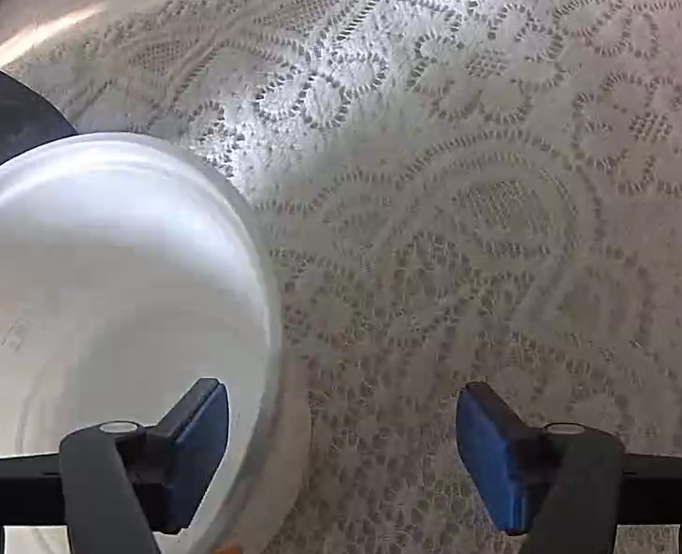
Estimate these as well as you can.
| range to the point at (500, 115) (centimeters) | 26.9 |
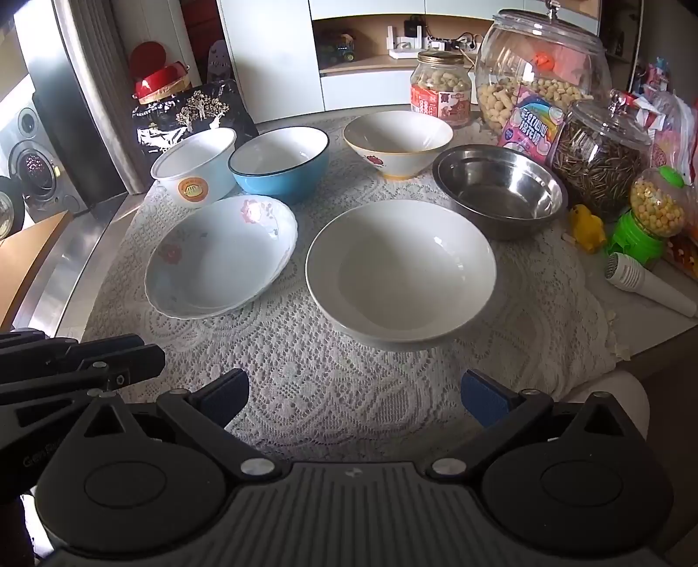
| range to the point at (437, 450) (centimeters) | 22.9 |
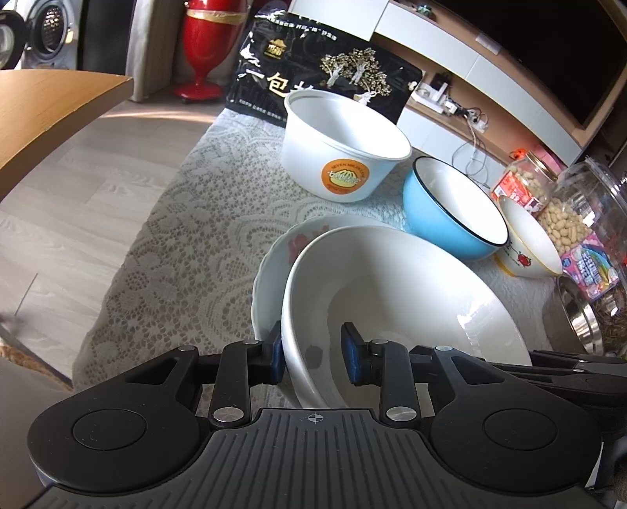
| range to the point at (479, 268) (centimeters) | 35.0 |
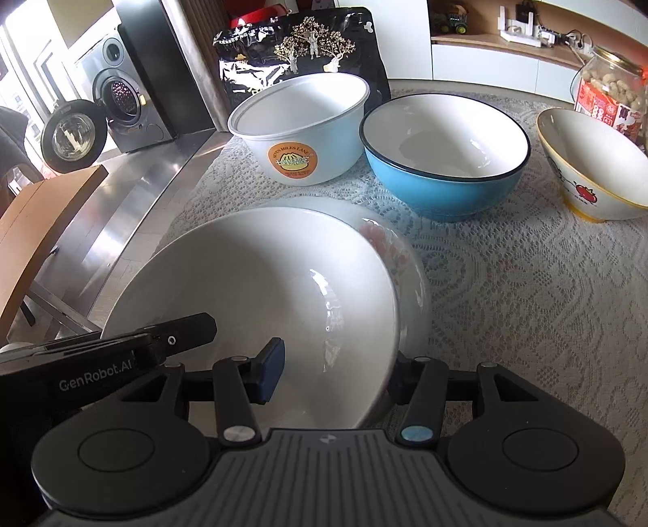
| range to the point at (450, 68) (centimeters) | 120.8 |
